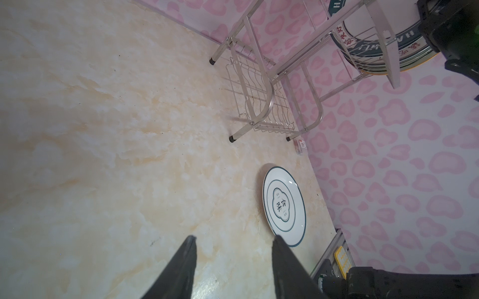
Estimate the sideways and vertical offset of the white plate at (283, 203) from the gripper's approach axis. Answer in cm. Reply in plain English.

To center the white plate at (283, 203) on the tool axis, the gripper moves 15 centimetres right and 26 centimetres down.

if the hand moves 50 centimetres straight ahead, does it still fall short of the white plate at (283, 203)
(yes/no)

no

